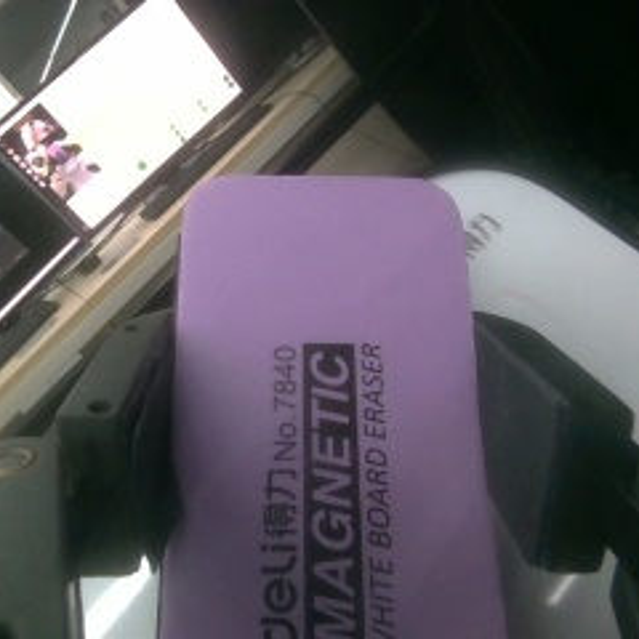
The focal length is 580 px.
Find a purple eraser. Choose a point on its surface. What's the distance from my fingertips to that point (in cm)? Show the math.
Where the fingertips would meet: pixel (313, 358), depth ≈ 11.4 cm
Purple eraser: pixel (331, 544), depth ≈ 8.4 cm
Ahead = object depth - fingertip depth = 8.4 - 11.4 = -3.0 cm
Right of the fingertips ≈ 0.0 cm
Down from the fingertips ≈ 2.5 cm
Straight-line distance = √(ahead² + right² + down²) = √((-3.0)² + 0.0² + 2.5²) = 3.9 cm
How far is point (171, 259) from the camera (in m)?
1.233
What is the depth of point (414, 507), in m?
0.085
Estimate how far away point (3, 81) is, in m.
3.596
